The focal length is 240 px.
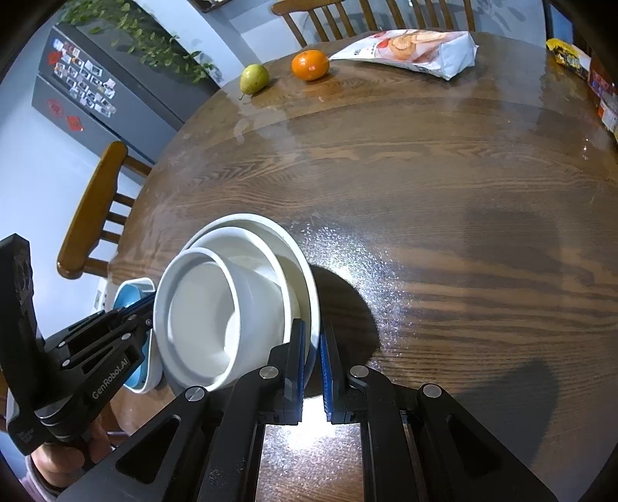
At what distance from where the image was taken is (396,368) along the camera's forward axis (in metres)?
0.134

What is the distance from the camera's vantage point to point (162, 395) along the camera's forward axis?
0.209 m

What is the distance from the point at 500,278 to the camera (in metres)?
0.121

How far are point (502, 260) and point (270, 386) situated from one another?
162 mm

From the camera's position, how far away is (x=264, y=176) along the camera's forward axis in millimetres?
250

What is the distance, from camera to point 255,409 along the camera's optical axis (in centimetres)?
6.1

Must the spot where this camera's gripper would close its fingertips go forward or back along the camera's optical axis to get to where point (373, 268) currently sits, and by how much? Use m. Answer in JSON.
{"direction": "forward", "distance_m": 0.035}

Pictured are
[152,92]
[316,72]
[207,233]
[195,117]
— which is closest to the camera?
[207,233]

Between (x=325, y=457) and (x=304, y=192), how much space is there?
0.222 meters

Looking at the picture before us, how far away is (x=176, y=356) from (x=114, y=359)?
0.180 ft

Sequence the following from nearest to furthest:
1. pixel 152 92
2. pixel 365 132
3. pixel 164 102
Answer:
pixel 365 132 → pixel 152 92 → pixel 164 102

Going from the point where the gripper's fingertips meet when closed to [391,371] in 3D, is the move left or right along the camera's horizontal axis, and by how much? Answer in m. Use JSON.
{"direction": "right", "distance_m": 0.053}

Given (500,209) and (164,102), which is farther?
(164,102)

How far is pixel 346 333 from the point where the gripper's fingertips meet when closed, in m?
0.039

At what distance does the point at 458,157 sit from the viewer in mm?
161

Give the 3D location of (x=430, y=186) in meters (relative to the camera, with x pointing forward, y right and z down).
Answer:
(0.165, 0.098, -0.062)

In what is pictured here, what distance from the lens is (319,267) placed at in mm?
183

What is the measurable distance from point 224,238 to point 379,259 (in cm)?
10.6

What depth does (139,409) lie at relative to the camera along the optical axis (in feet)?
0.724

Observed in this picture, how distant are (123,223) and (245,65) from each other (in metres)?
1.088

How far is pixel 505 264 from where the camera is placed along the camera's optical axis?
0.400 feet

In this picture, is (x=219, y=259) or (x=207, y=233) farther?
(x=207, y=233)

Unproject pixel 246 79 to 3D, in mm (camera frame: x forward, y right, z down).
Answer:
(326, -110, -334)

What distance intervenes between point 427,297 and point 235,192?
22.9 cm

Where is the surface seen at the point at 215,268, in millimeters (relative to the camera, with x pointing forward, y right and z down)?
(145, -58, 3)

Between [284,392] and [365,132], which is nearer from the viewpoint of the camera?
[284,392]

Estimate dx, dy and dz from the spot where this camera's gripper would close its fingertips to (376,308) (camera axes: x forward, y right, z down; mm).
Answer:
(24, 46, -7)
